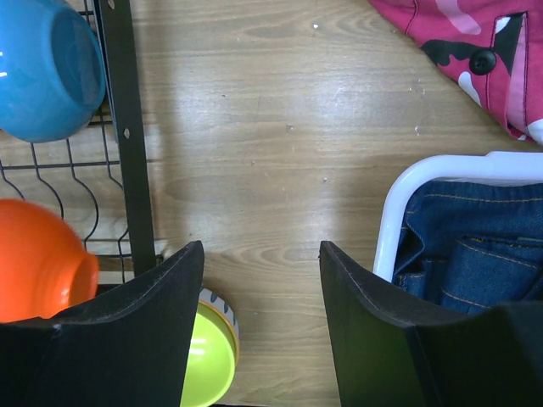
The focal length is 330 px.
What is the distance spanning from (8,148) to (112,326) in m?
0.362

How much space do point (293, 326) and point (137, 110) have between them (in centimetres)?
26.4

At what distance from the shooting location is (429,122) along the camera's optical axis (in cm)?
30.1

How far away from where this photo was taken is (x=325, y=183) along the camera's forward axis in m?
0.321

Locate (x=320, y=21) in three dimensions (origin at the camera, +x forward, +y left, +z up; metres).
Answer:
(0.287, -0.040, 0.160)

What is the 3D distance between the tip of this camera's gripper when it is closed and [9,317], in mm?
152

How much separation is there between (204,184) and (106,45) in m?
0.141

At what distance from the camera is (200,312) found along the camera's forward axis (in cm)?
28.7

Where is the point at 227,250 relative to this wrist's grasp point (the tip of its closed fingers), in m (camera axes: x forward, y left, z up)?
(0.194, 0.041, -0.027)

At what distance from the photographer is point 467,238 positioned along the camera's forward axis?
236mm

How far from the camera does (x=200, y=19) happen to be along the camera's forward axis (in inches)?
11.52

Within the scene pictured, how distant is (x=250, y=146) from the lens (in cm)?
31.6

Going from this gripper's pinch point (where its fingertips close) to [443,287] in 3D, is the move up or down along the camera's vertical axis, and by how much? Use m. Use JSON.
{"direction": "down", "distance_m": 0.040}

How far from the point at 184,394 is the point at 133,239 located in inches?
6.33

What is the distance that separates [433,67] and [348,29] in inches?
3.23

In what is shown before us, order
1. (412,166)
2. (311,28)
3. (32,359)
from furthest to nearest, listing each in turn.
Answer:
(311,28), (412,166), (32,359)

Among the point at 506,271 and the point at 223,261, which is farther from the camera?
the point at 223,261

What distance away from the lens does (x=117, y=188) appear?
33.4 cm

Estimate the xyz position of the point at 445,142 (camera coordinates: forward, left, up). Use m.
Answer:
(0.304, -0.158, 0.058)

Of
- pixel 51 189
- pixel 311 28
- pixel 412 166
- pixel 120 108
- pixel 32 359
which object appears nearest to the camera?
pixel 32 359

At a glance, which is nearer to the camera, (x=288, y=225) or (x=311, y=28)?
(x=311, y=28)

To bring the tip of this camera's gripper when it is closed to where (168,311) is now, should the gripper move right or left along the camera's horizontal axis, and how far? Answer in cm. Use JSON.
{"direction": "left", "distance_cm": 2.6}

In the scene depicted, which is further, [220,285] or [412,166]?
[220,285]

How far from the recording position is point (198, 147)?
0.320 meters

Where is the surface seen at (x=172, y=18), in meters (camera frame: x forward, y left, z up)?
(0.294, 0.090, 0.167)

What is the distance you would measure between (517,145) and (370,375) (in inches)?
12.53

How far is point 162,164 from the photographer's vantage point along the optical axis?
1.067 ft
